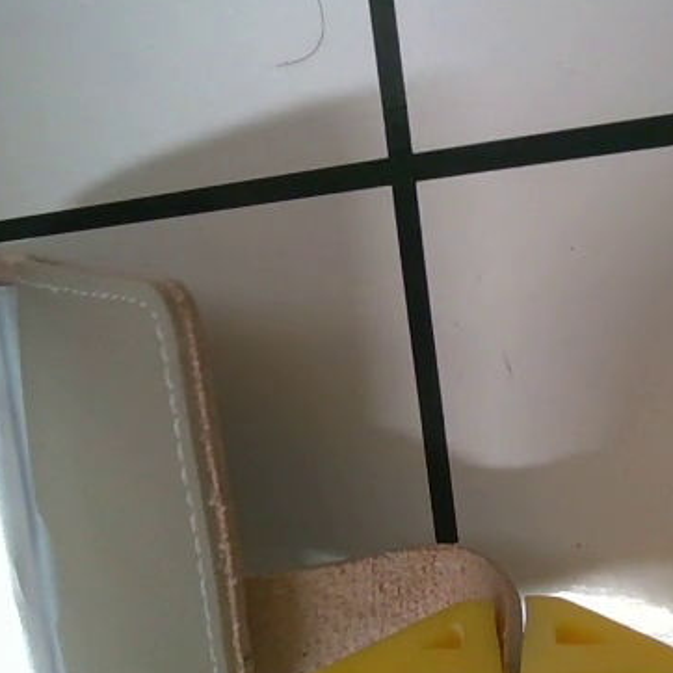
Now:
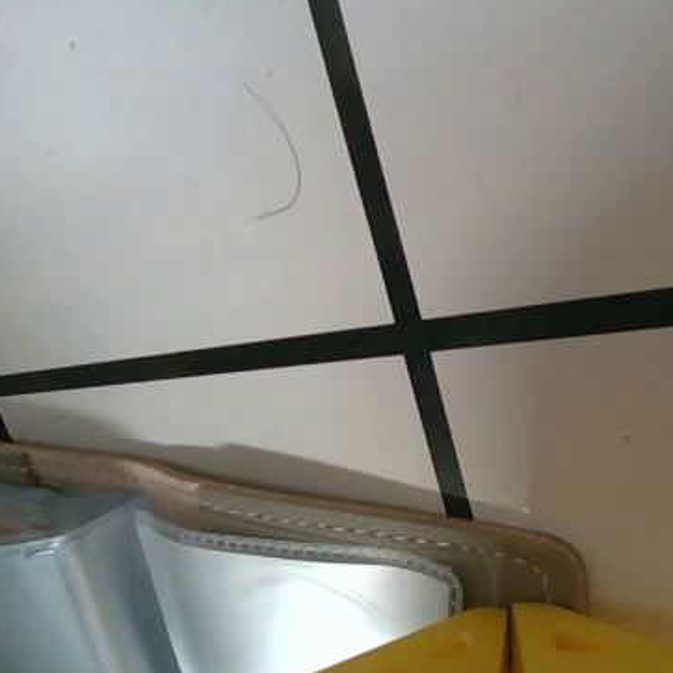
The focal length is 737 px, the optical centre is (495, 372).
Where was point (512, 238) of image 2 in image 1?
[500, 82]
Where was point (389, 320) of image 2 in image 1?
[382, 155]
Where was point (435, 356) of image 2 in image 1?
[420, 185]
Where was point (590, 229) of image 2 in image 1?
[563, 74]
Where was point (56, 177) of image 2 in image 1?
[81, 26]
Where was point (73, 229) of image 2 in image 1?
[88, 76]
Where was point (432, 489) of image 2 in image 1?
[401, 311]
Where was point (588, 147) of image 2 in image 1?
[569, 9]
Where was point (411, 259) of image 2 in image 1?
[412, 100]
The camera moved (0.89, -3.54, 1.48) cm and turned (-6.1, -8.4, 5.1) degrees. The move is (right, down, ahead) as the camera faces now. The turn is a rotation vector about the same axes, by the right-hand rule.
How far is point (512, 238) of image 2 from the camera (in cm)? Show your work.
Match in image 1: (500, 82)
Lens distortion: small
With the camera's turn undone = (500, 82) rotated by (6.1, 8.4, -5.1) degrees = (581, -20)
Disparity in y = -20 - 238 = -258 px
Pixels from centre = -20 - 372 = -392 px
Depth = (focal length * move down - pixels from centre * move ahead) / disparity = (737 * (-3.54) - (-392) * 1.48) / (-258) = (-2608.98 - (-580.16)) / (-258) = -2028.82 / (-258) = 7.9 cm
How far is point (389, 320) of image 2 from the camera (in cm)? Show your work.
Match in image 1: (382, 155)
Lens distortion: small
With the camera's turn undone = (382, 155) rotated by (6.1, 8.4, -5.1) degrees = (466, 77)
Disparity in y = 77 - 320 = -243 px
Pixels from centre = 77 - 372 = -295 px
Depth = (focal length * move down - pixels from centre * move ahead) / disparity = (737 * (-3.54) - (-295) * 1.48) / (-243) = (-2608.98 - (-436.6)) / (-243) = -2172.38 / (-243) = 8.9 cm
